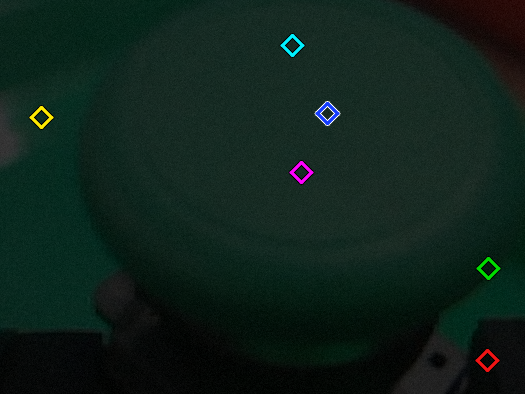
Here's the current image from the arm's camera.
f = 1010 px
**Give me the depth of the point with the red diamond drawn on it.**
10.3 centimeters.

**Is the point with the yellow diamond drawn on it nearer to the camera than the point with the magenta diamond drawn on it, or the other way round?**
The point with the magenta diamond drawn on it.

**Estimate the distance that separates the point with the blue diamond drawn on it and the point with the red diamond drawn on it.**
3.3 centimeters.

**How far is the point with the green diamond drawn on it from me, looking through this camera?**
8.2 centimeters.

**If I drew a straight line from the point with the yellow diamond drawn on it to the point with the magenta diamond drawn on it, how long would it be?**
22.8 centimeters.

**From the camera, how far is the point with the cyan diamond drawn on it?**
9.4 centimeters.

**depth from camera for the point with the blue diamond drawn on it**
8.8 centimeters.

